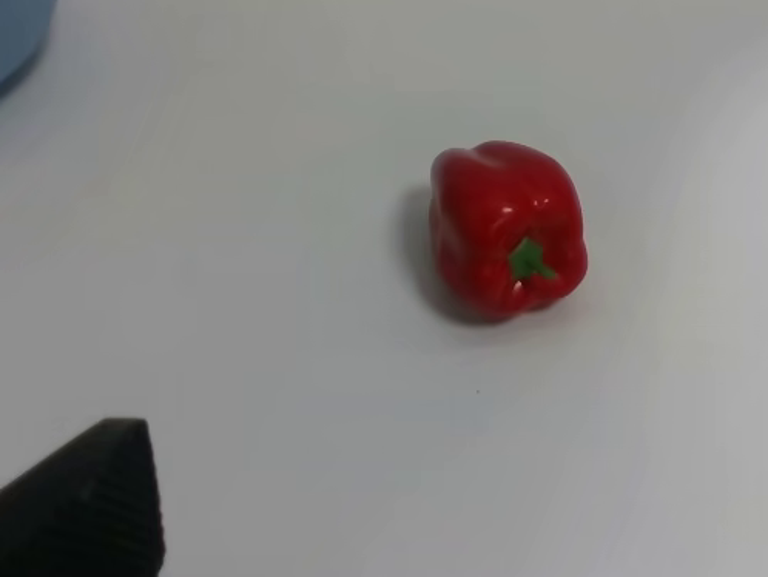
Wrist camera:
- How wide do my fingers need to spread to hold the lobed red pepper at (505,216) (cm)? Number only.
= 7.2
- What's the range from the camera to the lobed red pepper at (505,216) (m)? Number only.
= 0.414
